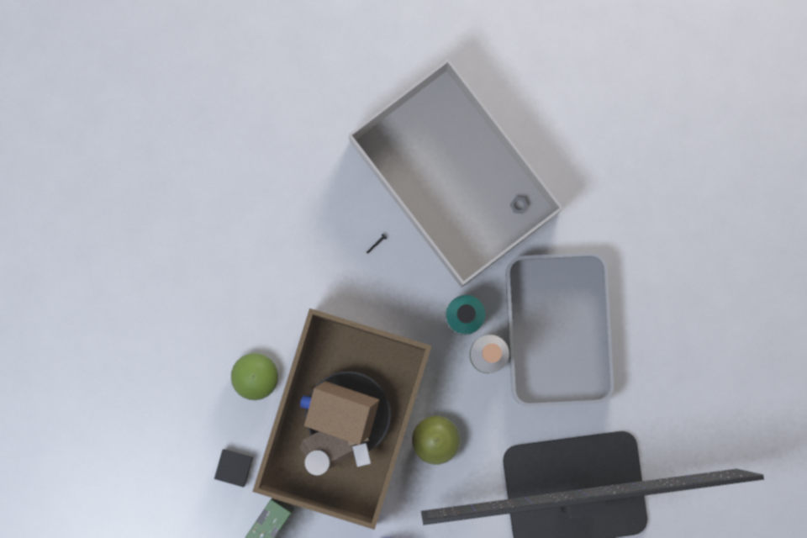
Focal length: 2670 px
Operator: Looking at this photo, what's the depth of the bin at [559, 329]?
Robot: Somewhere near 433 cm.
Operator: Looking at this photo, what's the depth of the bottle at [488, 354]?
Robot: 410 cm.
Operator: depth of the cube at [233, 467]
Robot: 427 cm.
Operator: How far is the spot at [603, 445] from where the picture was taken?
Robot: The depth is 432 cm.
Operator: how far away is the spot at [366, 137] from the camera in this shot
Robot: I'd estimate 435 cm.
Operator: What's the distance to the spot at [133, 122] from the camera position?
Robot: That's 435 cm.
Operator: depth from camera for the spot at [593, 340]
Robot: The depth is 433 cm.
